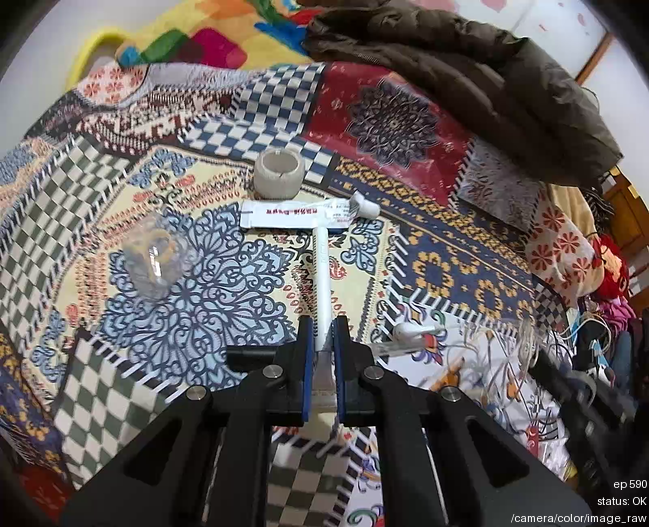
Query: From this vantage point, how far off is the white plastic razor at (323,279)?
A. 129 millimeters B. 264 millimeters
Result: A. 129 millimeters
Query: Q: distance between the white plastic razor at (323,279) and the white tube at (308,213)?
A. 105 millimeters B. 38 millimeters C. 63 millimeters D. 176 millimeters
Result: C. 63 millimeters
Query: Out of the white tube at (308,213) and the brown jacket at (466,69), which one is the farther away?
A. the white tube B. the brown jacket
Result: B. the brown jacket
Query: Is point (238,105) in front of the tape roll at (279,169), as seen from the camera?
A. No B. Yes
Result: A. No
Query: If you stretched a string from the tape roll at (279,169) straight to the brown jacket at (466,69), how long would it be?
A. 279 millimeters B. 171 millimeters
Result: A. 279 millimeters
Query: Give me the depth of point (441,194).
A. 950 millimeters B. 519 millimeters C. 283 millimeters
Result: C. 283 millimeters
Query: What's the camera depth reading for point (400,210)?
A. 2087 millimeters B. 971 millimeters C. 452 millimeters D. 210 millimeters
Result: D. 210 millimeters
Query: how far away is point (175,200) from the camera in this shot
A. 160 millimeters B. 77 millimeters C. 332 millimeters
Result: A. 160 millimeters
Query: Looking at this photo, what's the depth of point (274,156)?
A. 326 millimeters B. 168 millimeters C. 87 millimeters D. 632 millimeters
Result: B. 168 millimeters
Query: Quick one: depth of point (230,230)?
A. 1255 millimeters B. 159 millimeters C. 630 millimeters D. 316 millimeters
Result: B. 159 millimeters
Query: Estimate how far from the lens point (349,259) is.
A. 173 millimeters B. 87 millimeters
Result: A. 173 millimeters
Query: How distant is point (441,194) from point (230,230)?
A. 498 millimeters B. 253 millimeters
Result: B. 253 millimeters
